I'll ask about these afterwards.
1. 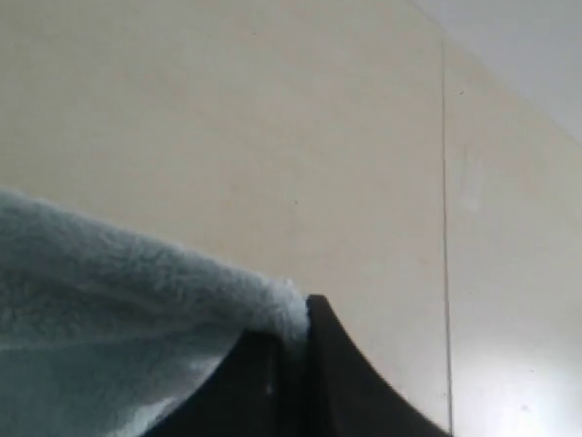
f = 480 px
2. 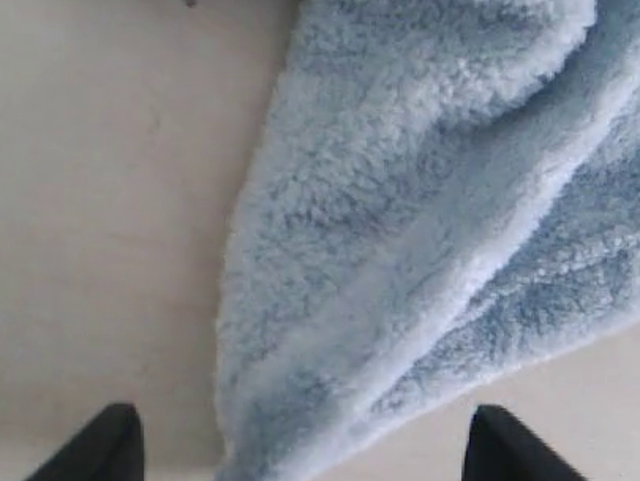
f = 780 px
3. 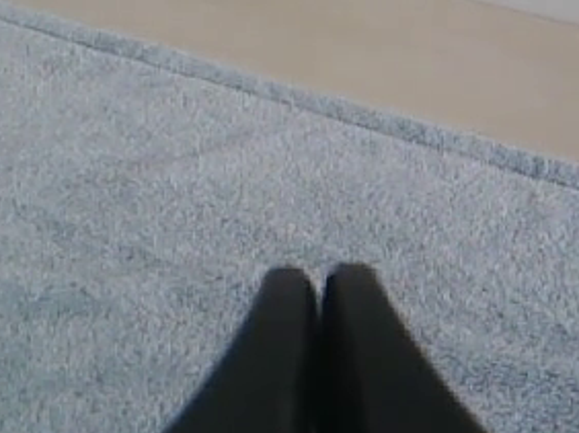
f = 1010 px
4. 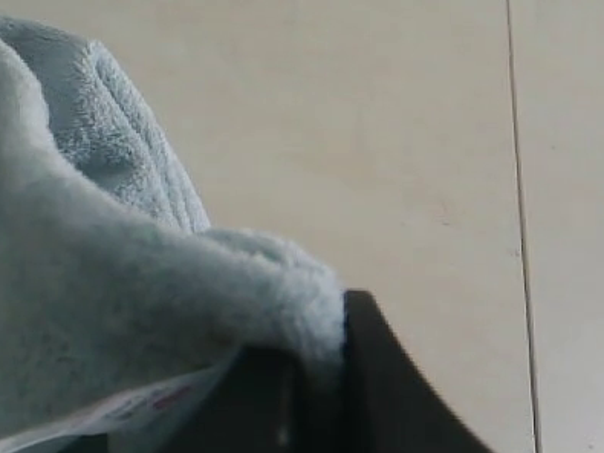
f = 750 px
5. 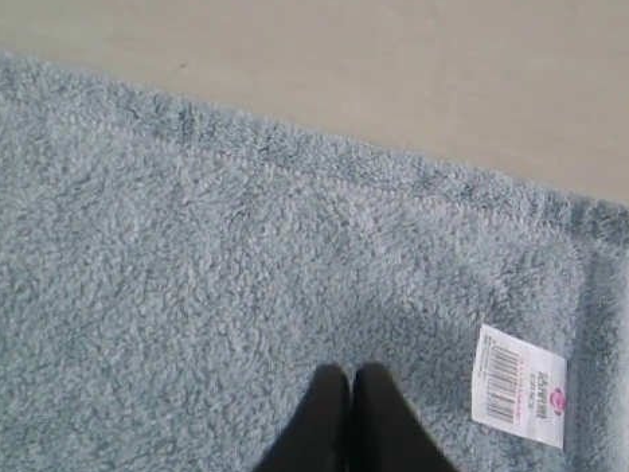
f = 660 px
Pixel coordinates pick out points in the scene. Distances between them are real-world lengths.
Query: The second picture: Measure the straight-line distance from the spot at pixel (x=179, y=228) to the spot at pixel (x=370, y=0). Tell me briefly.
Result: Estimated: 2.2 inches.
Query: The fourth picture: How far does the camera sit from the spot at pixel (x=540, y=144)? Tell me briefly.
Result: 20.9 inches, roughly.
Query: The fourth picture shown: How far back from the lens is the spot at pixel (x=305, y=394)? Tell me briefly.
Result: The camera is 4.0 inches from the spot at pixel (x=305, y=394).
